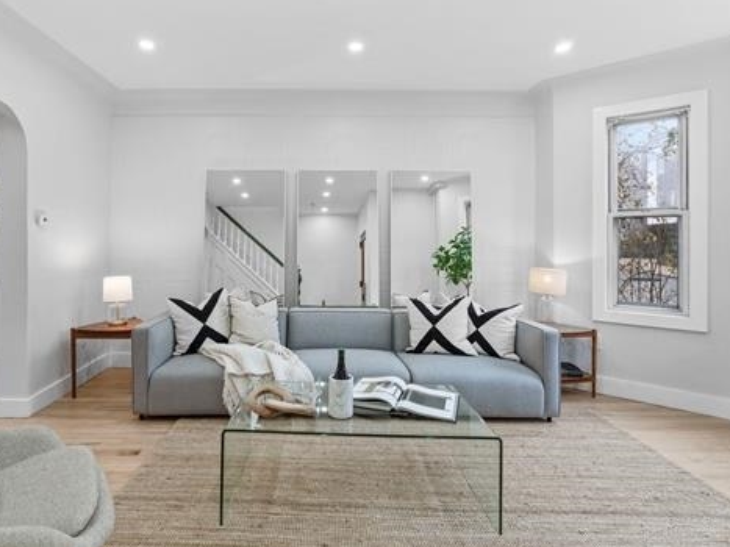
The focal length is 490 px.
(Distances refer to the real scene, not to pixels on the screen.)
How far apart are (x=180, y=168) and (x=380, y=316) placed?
236cm

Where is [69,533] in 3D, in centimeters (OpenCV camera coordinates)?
(-85, 75, 136)

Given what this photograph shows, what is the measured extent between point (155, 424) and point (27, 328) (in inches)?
44.9

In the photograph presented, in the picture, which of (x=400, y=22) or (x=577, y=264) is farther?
(x=577, y=264)

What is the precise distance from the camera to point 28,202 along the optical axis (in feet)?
10.4

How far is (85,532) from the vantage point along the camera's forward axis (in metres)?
1.36

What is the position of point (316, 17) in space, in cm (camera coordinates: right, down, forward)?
(-31, -163, 300)

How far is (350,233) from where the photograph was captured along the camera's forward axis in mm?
4575

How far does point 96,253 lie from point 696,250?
4910mm

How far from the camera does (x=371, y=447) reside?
2964 millimetres

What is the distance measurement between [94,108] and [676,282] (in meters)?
5.07

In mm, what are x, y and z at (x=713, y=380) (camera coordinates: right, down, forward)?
(2523, 771, 3884)

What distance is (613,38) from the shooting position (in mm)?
3504

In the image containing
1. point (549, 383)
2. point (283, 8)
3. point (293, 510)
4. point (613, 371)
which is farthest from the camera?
point (613, 371)

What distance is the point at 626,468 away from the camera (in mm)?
2914

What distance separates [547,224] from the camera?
4.54 m

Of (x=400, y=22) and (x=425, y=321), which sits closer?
(x=400, y=22)

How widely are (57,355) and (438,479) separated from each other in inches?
118

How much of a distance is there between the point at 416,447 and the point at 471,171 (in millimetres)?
2742

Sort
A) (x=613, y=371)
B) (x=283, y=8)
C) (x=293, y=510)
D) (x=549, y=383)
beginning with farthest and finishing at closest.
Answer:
(x=613, y=371)
(x=549, y=383)
(x=283, y=8)
(x=293, y=510)

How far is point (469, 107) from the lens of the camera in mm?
4636

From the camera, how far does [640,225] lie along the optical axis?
4180 millimetres

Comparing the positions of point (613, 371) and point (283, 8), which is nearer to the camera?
point (283, 8)
